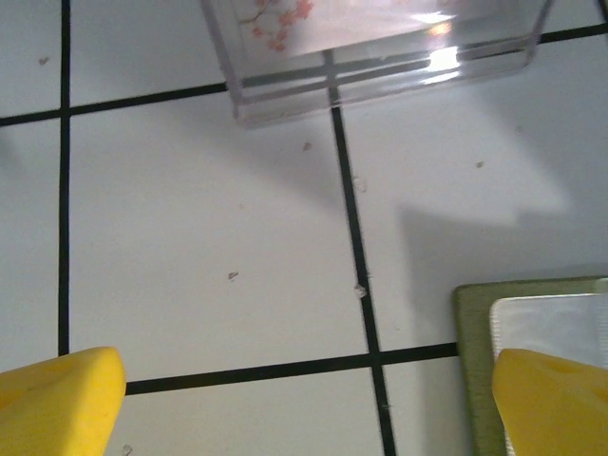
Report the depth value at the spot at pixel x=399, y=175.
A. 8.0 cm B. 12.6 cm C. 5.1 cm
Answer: B. 12.6 cm
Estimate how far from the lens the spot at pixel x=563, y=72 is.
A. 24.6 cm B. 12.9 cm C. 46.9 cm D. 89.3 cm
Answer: B. 12.9 cm
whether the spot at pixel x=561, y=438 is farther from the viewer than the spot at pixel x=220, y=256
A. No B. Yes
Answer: A. No
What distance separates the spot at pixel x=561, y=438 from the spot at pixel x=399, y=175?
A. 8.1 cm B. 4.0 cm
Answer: A. 8.1 cm
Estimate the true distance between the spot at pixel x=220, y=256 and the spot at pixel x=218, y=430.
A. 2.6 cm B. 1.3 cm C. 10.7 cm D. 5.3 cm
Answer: D. 5.3 cm
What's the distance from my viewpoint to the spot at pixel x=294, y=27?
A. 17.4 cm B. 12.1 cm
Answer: B. 12.1 cm
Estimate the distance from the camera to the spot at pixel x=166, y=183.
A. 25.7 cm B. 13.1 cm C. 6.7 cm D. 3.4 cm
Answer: B. 13.1 cm
